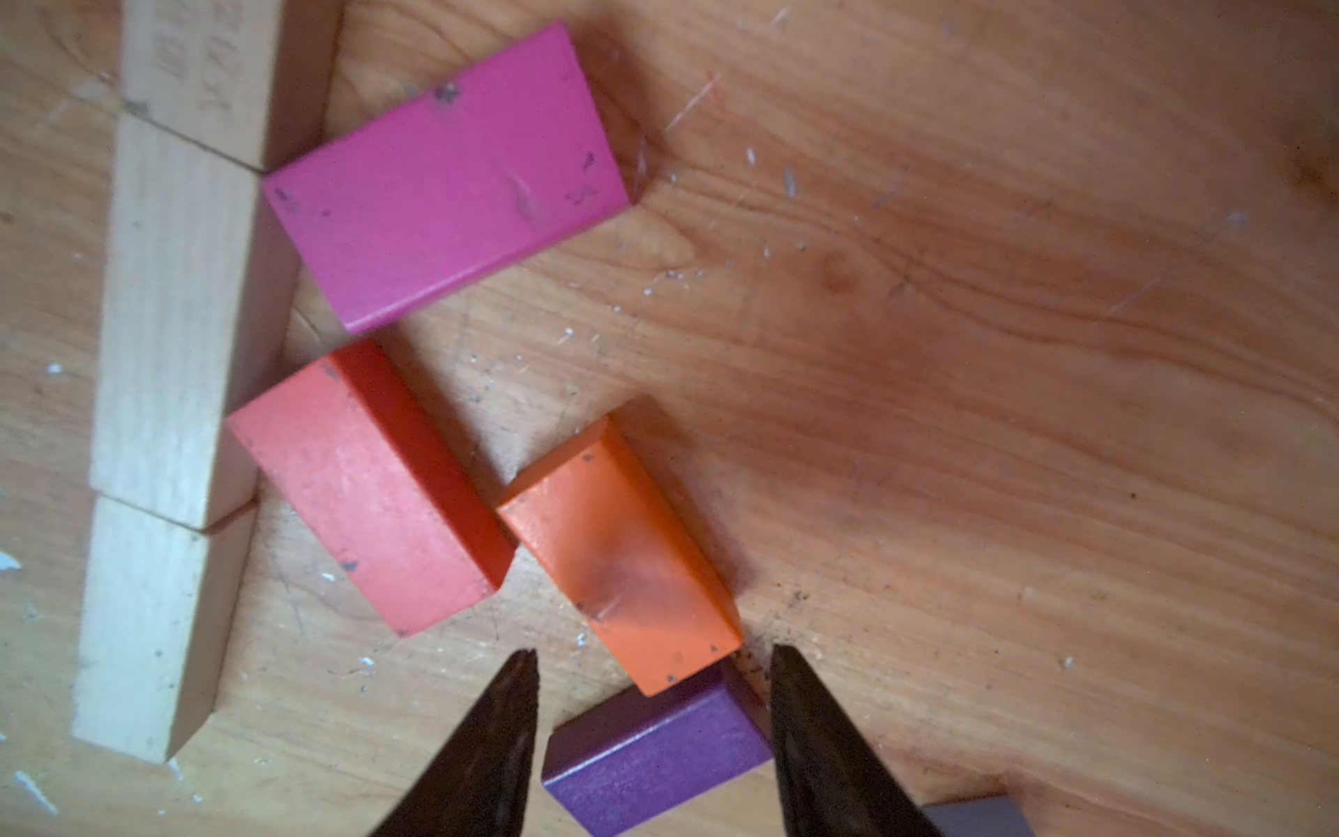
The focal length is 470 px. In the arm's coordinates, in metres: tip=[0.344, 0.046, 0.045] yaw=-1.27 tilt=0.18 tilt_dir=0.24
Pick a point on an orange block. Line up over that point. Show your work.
Orange block: pixel (616, 552)
Where the gripper would land: (658, 612)
Gap right in the image ≈ -0.010 m
Gap up in the image ≈ 0.016 m
Image right, in the arm's axes = (cos(yaw), sin(yaw)) = (cos(-1.27), sin(-1.27)) = (0.296, -0.955)
Image up, in the arm's axes = (-sin(yaw), cos(yaw)) = (0.955, 0.296)
Move = gap right × image right + gap up × image up = -0.010 × (0.296, -0.955) + 0.016 × (0.955, 0.296) = (0.012, 0.014) m
Goal = tip + move = (0.344, 0.046) + (0.012, 0.014) = (0.356, 0.060) m
Length of the move = √(0.012² + 0.014²) = 0.018 m
Lined up before the move (within 0.02 m)? 0.018 < 0.02, so yes
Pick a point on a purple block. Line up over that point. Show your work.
Purple block: pixel (653, 752)
Where the gripper would land: (658, 612)
Gap right in the image ≈ -0.001 m
Gap up in the image ≈ -0.044 m
Image right, in the arm's axes = (cos(yaw), sin(yaw)) = (cos(-1.27), sin(-1.27)) = (0.296, -0.955)
Image up, in the arm's axes = (-sin(yaw), cos(yaw)) = (0.955, 0.296)
Move = gap right × image right + gap up × image up = -0.001 × (0.296, -0.955) + (-0.044) × (0.955, 0.296) = (-0.042, -0.012) m
Goal = tip + move = (0.344, 0.046) + (-0.042, -0.012) = (0.302, 0.034) m
Length of the move = √((-0.042)² + (-0.012)²) = 0.044 m
Lined up before the move (within 0.02 m)? 0.044 ≥ 0.02, so no
